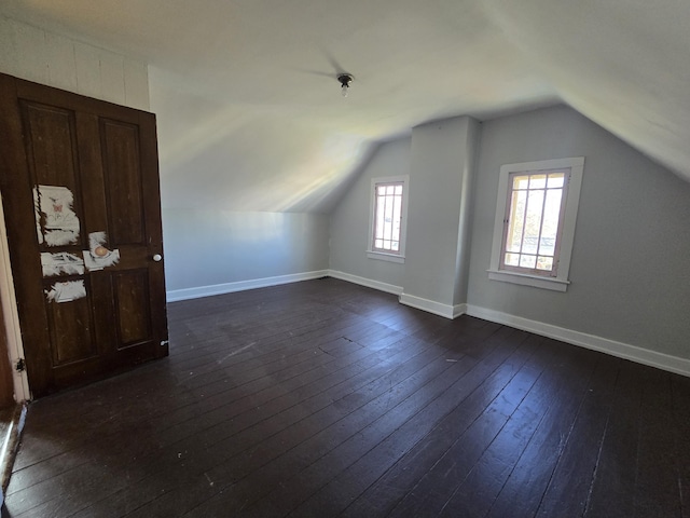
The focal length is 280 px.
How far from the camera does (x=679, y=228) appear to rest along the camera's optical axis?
2512 mm

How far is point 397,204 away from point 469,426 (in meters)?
3.63

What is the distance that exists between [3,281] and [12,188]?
583 millimetres

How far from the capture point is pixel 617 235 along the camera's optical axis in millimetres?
2799

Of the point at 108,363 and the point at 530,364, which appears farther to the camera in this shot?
the point at 530,364

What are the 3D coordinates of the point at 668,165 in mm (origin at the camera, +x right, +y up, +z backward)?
(2676, 770, -2346)

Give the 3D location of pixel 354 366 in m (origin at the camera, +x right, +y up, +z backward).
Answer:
(0.08, -0.95, -2.53)

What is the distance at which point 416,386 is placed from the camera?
225cm

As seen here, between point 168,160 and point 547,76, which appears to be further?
point 168,160

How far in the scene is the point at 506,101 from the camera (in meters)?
2.96

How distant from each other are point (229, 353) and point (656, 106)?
11.2 ft

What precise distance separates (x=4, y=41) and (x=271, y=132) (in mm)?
2152

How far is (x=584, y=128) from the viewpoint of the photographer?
2912mm

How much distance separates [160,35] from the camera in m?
1.87

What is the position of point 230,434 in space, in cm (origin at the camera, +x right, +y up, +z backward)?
(-70, -106, -172)

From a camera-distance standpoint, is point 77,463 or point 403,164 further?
point 403,164

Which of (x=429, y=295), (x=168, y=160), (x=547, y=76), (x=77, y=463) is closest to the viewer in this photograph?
(x=77, y=463)

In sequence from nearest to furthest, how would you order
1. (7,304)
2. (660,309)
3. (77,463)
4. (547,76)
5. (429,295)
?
(77,463) < (7,304) < (547,76) < (660,309) < (429,295)

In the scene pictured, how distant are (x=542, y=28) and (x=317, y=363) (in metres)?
2.68

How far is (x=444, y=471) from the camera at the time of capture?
1.51 meters

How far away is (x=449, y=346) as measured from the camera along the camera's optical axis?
9.63ft

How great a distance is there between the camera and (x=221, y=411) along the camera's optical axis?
6.27ft

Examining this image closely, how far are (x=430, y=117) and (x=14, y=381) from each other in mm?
4433
